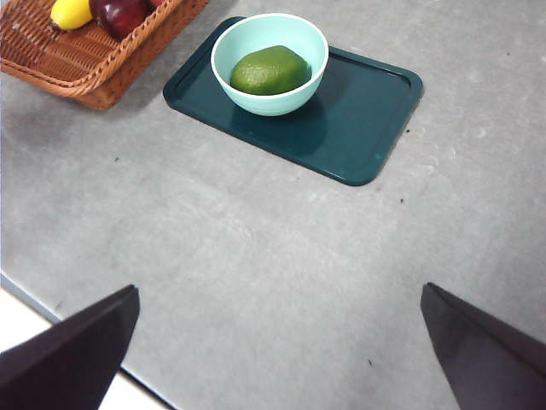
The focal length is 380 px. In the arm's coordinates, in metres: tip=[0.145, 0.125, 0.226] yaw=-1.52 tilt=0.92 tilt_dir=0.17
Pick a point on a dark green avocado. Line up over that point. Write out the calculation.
Dark green avocado: pixel (270, 70)
Going straight down, the gripper lands at: (315, 379)
Gap right in the picture ≈ -0.033 m
Gap up in the picture ≈ 0.280 m
Picture right, in the arm's axes = (cos(yaw), sin(yaw)) = (cos(-1.52), sin(-1.52)) = (0.051, -0.999)
Picture up, in the arm's axes = (-sin(yaw), cos(yaw)) = (0.999, 0.051)
Move = gap right × picture right + gap up × picture up = -0.033 × (0.051, -0.999) + 0.280 × (0.999, 0.051) = (0.278, 0.047) m
New position = tip + move = (0.145, 0.125) + (0.278, 0.047) = (0.423, 0.172) m
Length of the move = √(0.278² + 0.047²) = 0.282 m
Lined up to begin with (within 0.02 m)? 0.282 ≥ 0.02, so no
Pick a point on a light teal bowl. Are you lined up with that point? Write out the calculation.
Light teal bowl: pixel (269, 102)
Going straight down, the gripper lands at: (315, 379)
Gap right in the picture ≈ -0.034 m
Gap up in the picture ≈ 0.241 m
Picture right, in the arm's axes = (cos(yaw), sin(yaw)) = (cos(-1.52), sin(-1.52)) = (0.051, -0.999)
Picture up, in the arm's axes = (-sin(yaw), cos(yaw)) = (0.999, 0.051)
Move = gap right × picture right + gap up × picture up = -0.034 × (0.051, -0.999) + 0.241 × (0.999, 0.051) = (0.239, 0.046) m
New position = tip + move = (0.145, 0.125) + (0.239, 0.046) = (0.384, 0.171) m
Length of the move = √(0.239² + 0.046²) = 0.243 m
Lined up (within 0.02 m)? 0.243 ≥ 0.02, so no
